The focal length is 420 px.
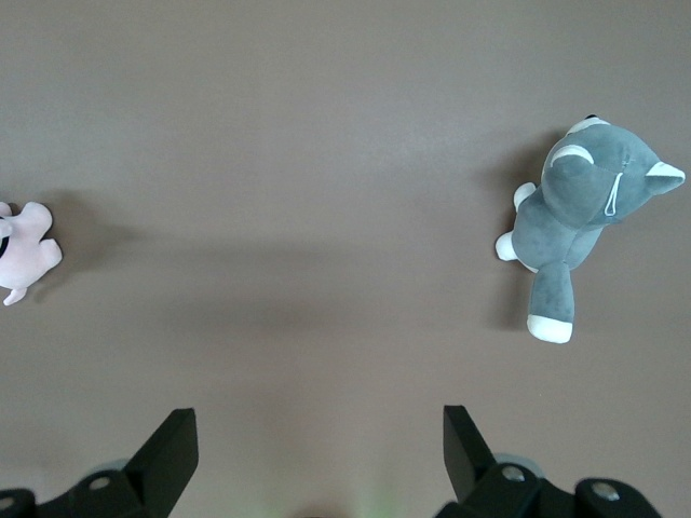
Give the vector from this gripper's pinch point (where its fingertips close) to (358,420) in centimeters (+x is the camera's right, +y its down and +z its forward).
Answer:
(2.8, 19.1, 49.0)

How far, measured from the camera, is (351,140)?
1.894 feet

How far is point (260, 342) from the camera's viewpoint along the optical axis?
633 millimetres

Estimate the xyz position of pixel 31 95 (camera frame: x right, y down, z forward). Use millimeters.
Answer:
(-438, -229, 573)

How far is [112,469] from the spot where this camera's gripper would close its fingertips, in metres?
0.075

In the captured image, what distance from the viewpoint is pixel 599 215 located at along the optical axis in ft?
1.498

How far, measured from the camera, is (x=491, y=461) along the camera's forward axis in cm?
11.3

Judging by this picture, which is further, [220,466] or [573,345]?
[220,466]

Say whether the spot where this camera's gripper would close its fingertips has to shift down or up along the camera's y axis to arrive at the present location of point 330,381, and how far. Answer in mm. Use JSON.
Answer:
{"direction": "down", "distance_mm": 126}

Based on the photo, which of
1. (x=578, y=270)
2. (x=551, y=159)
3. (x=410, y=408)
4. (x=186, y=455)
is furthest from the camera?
(x=410, y=408)

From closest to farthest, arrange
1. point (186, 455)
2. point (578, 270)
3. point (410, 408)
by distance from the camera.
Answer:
point (186, 455) → point (578, 270) → point (410, 408)

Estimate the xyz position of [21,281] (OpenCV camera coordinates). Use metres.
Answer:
(-0.449, 0.028, 0.568)

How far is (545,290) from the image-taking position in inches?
20.00

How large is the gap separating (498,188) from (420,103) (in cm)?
16.0

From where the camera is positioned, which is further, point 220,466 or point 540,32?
point 220,466

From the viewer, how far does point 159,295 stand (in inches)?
24.48

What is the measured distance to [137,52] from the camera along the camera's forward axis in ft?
1.841

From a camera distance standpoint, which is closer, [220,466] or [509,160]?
[509,160]

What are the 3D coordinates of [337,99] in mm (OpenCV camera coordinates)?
(-15, -219, 568)

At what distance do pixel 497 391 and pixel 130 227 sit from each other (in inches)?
23.70

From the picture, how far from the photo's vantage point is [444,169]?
582 mm

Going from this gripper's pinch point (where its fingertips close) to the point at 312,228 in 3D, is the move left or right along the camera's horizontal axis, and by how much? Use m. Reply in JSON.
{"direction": "left", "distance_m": 0.040}

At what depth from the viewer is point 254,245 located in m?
0.606

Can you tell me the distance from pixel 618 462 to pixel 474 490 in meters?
0.734

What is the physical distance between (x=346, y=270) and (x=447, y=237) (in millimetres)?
153

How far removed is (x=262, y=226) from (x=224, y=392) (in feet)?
0.882

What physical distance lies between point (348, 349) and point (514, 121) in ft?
1.316
